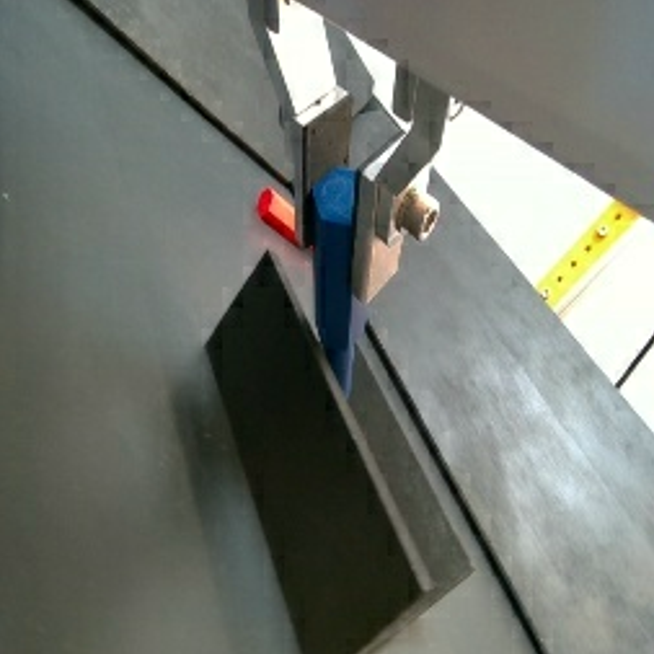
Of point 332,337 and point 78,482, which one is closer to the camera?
point 78,482

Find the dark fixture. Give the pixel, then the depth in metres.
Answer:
[319,489], 0.144 metres

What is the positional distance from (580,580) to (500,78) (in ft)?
1.125

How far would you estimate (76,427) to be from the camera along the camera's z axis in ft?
0.391

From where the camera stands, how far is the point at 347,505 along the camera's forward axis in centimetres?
13.6

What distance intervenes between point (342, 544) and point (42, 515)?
87 mm

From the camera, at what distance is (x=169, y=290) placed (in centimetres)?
19.6

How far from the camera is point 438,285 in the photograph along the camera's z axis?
0.451m

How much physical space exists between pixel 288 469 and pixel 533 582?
0.829ft

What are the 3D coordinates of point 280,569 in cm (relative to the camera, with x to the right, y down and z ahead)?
(-1.7, 6.7, 14.7)

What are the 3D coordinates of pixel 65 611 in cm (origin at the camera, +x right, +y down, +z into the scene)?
(-6.1, 5.0, 9.2)

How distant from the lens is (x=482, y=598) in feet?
0.891

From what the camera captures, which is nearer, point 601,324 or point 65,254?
point 65,254

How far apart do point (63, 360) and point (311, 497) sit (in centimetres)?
9.0

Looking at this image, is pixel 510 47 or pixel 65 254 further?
pixel 65 254

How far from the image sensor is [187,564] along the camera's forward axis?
4.81 inches

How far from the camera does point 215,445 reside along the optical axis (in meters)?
0.162

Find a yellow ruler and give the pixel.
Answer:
(595,252)

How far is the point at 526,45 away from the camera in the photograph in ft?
0.196
